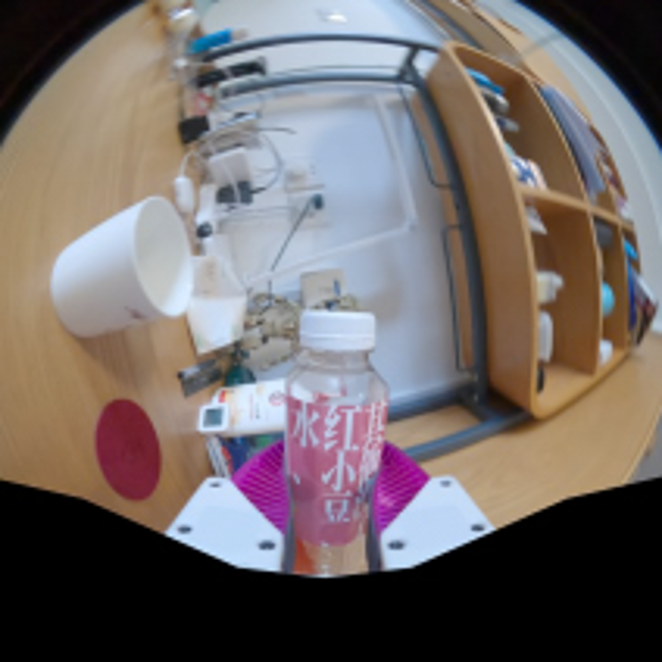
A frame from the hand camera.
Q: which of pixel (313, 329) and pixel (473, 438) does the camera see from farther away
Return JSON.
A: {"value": "pixel (473, 438)"}
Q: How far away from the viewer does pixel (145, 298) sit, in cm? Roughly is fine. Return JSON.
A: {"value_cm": 11}
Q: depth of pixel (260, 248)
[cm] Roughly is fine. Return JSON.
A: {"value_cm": 54}
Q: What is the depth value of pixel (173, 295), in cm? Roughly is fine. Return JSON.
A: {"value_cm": 16}
